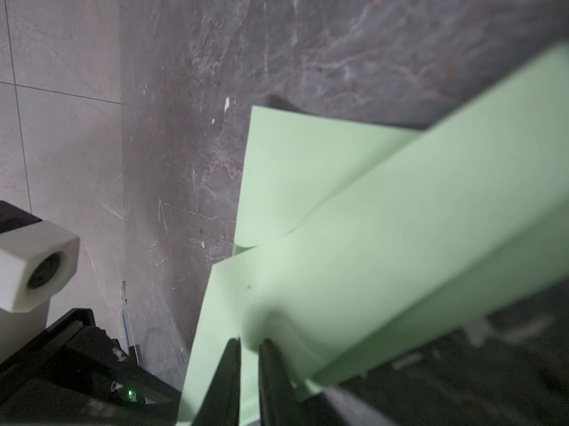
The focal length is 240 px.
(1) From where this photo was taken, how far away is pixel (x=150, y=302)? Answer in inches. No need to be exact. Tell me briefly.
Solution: 11 in.
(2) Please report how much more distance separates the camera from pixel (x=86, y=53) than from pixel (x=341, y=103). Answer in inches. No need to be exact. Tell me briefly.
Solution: 15 in more distance.
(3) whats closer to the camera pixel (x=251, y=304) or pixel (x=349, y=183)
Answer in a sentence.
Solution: Pixel (x=349, y=183) is the nearer one.
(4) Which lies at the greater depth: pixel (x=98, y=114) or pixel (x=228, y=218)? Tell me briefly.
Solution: Looks like pixel (x=98, y=114).
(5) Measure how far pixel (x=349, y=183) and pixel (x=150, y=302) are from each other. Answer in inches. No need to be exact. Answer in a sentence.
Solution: My estimate is 12 in.
